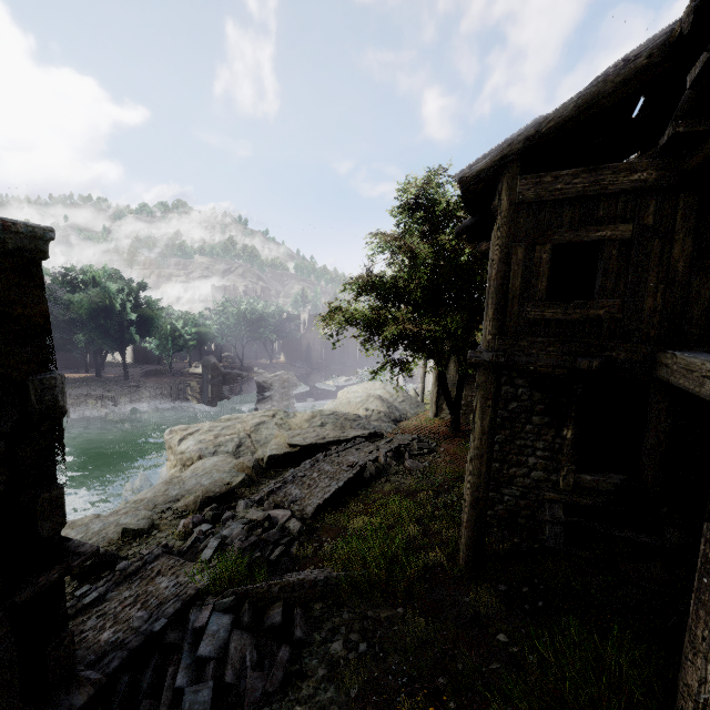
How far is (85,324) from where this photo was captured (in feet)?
127

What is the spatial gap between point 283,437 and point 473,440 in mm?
11842

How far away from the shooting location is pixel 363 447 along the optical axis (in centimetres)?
1577

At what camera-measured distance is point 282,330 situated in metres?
67.4

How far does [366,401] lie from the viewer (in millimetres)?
26016

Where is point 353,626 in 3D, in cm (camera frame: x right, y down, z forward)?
(-3, 432, 565)

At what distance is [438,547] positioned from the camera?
770cm

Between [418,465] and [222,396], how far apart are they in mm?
34850

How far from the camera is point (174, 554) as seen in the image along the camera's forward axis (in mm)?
8031

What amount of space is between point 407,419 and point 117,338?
3347 cm

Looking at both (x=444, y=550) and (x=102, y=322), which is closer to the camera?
(x=444, y=550)

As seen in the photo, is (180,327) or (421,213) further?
(180,327)

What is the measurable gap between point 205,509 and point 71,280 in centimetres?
3906

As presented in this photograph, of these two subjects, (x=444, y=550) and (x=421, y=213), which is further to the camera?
(x=421, y=213)

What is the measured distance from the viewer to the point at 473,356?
21.1 ft

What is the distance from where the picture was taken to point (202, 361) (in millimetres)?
49000

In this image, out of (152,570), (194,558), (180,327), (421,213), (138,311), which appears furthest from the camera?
(180,327)

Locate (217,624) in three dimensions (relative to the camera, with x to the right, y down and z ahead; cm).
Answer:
(-217, 426, 562)

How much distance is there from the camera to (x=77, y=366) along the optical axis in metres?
50.2

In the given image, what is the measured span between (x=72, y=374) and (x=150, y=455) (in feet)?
93.1

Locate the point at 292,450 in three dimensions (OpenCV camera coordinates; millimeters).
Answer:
(-2741, 4196, 15523)

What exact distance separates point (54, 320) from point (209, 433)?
115 ft

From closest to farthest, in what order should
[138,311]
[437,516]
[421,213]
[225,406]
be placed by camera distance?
[437,516]
[421,213]
[225,406]
[138,311]
